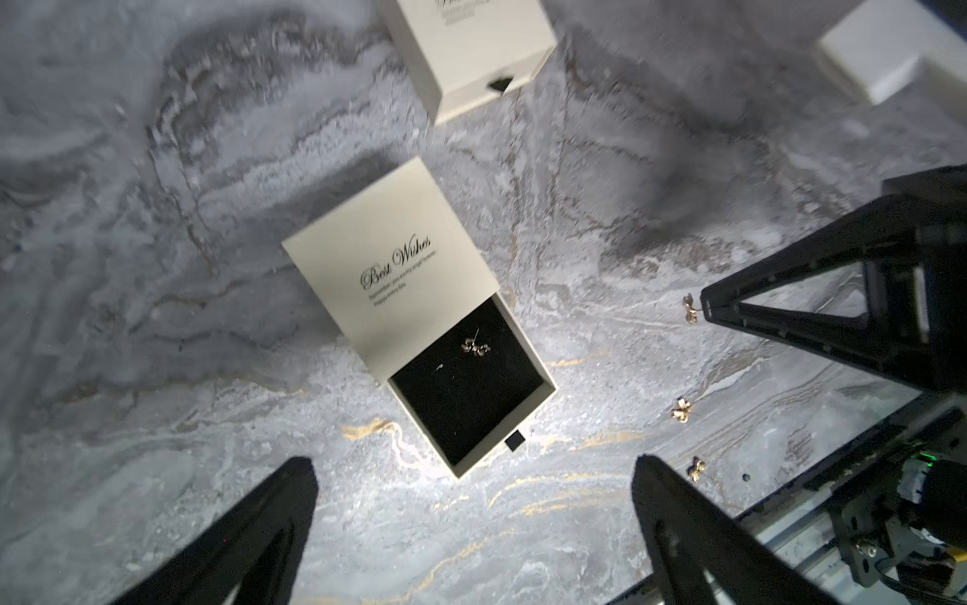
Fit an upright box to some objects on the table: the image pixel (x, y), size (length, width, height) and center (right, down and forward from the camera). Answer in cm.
cream jewelry box: [393, 264]; [14.6, 7.7, 3.7]; [-2.7, 1.1, 19.1] cm

